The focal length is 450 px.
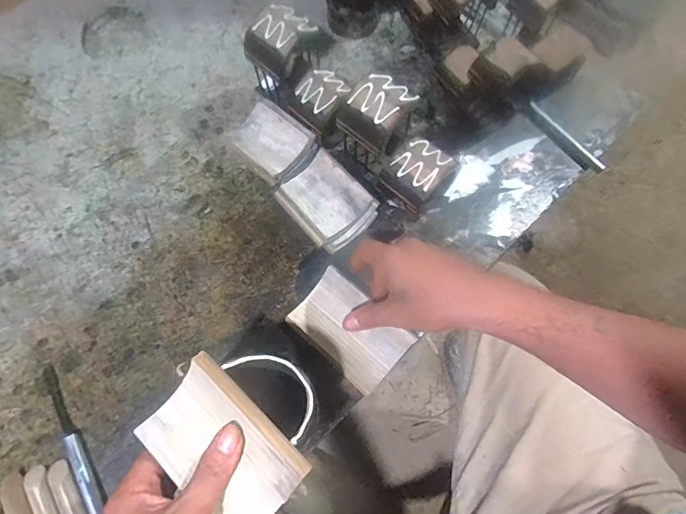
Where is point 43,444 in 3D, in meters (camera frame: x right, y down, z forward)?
(-0.275, 0.172, 0.407)

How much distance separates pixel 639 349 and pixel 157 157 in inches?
21.02

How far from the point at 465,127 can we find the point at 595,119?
0.171 meters

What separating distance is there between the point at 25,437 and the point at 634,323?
52.8cm

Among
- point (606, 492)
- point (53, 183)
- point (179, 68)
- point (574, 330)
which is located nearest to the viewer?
point (574, 330)

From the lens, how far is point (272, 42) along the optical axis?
1.547 feet

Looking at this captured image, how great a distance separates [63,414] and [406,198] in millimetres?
402

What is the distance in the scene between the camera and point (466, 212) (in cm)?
52.5

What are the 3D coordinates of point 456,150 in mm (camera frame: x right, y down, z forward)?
(145, -137, 570)

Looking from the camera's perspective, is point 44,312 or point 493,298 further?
point 44,312

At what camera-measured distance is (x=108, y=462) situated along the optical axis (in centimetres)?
39.9

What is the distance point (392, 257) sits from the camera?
0.383m

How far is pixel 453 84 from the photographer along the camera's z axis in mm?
547

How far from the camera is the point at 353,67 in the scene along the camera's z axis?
2.000ft

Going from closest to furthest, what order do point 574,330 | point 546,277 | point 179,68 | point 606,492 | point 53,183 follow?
point 574,330
point 606,492
point 53,183
point 179,68
point 546,277

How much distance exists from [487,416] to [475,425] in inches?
0.89

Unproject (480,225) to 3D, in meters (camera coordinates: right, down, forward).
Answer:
(0.161, -0.037, 0.521)

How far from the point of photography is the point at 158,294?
1.566ft

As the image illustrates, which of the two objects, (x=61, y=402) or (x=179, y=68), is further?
(x=179, y=68)

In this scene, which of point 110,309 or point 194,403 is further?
point 110,309

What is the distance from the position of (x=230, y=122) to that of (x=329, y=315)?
0.288 m

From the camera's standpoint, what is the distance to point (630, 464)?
1.432 feet

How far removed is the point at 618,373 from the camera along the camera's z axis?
0.323 metres
